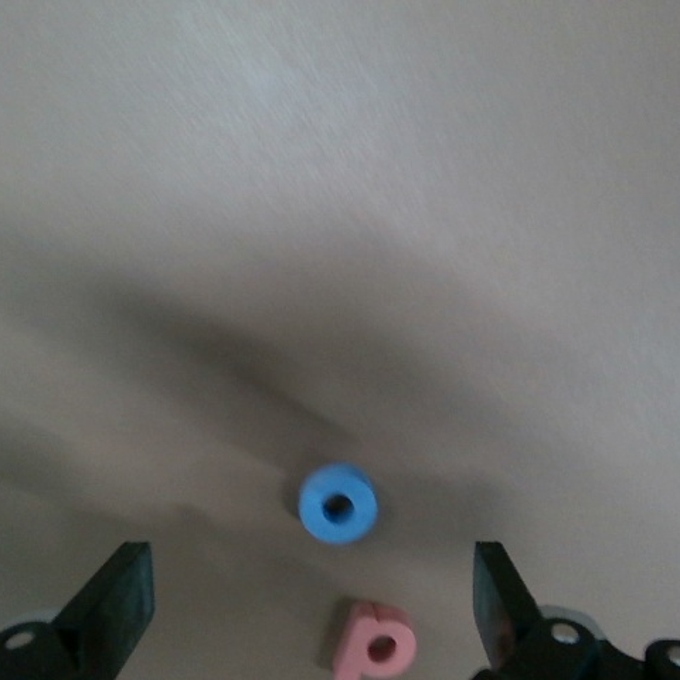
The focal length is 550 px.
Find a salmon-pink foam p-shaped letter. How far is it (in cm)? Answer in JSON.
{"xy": [377, 648], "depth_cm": 20.2}
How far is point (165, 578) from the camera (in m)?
0.188
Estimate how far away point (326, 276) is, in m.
0.167
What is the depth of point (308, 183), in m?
0.160
